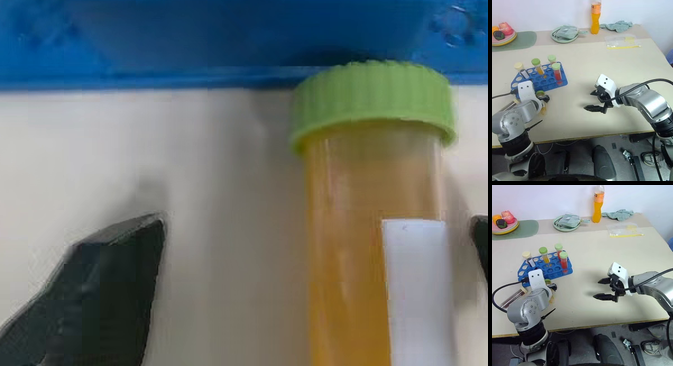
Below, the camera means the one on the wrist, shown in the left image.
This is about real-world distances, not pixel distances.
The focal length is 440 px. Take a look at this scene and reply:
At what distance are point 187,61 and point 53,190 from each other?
0.044 metres

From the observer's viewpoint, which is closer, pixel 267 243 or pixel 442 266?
pixel 442 266

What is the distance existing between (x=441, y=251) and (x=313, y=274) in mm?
25

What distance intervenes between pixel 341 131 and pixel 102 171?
0.192 feet

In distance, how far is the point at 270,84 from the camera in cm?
11.1

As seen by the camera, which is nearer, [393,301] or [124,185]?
[393,301]

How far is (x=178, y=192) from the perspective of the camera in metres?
0.108

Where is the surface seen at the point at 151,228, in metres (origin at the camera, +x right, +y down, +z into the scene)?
(-0.020, 0.010, 0.096)

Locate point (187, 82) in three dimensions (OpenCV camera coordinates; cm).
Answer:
(-1.4, -2.5, 11.2)

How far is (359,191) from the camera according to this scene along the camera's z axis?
3.32 inches

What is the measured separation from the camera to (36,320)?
6.5 cm

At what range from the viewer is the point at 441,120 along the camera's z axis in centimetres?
8.6

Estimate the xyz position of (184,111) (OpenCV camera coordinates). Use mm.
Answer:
(-15, -18, 113)

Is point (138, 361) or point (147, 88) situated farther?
point (147, 88)

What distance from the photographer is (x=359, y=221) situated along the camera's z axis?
8.4 centimetres

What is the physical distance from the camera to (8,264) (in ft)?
0.343

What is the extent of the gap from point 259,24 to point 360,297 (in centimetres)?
5.7

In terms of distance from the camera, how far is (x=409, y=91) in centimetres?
8.4

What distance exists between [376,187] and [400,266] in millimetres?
16

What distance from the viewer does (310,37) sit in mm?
93

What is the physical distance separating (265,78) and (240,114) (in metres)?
0.011
